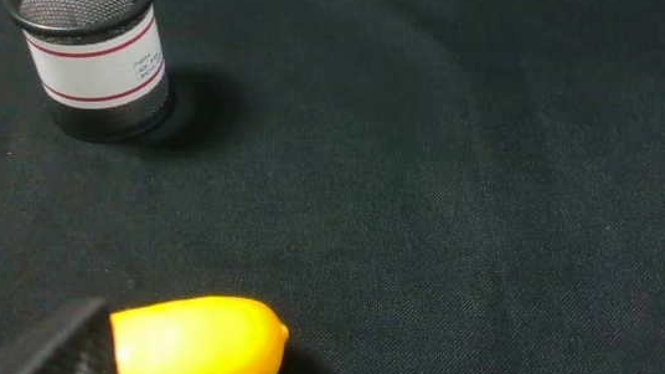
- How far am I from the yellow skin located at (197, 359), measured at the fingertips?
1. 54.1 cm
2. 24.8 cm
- 2. 24.8 cm
